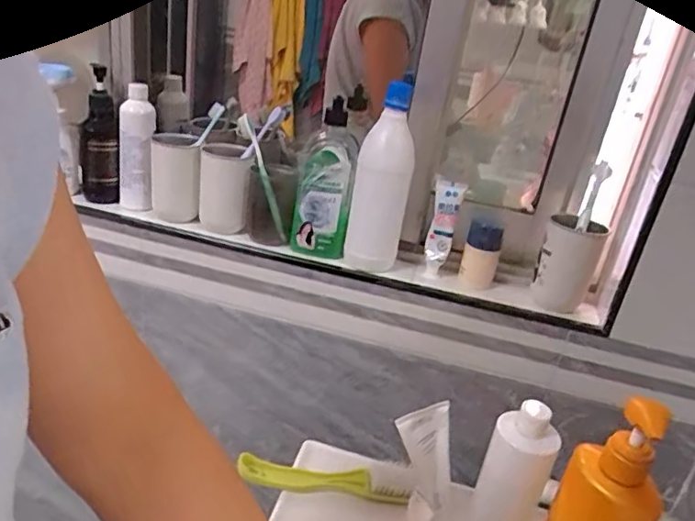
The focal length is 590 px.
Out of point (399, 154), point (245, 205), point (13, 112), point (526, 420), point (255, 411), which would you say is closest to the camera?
point (13, 112)

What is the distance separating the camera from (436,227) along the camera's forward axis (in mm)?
817

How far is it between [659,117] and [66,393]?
757 millimetres

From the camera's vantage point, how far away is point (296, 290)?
2.823 ft

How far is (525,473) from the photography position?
0.585 m

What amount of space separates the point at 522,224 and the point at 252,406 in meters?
0.534

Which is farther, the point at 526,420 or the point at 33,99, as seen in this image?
the point at 526,420

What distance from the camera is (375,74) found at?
1.415 metres

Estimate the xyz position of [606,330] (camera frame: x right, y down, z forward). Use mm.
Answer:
(355, 96, 808)

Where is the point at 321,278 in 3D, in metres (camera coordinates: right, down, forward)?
(-0.037, 0.026, 0.850)

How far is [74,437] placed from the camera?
339 millimetres

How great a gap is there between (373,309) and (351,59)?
33.53 inches

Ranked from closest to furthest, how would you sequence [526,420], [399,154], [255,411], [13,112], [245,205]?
[13,112]
[526,420]
[399,154]
[245,205]
[255,411]

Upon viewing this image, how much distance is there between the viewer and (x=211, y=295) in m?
0.894

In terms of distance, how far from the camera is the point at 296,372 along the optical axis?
2.956ft

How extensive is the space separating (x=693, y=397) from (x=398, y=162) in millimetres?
526

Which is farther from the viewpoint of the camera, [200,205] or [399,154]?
[200,205]

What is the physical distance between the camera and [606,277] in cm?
84.6

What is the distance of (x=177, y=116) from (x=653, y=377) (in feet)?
2.733

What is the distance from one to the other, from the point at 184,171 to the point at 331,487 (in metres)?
0.480

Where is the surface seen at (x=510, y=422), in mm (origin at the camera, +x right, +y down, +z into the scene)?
(154, 153, 557)

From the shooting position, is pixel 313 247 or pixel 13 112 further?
pixel 313 247

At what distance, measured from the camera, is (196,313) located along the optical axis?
0.910 meters
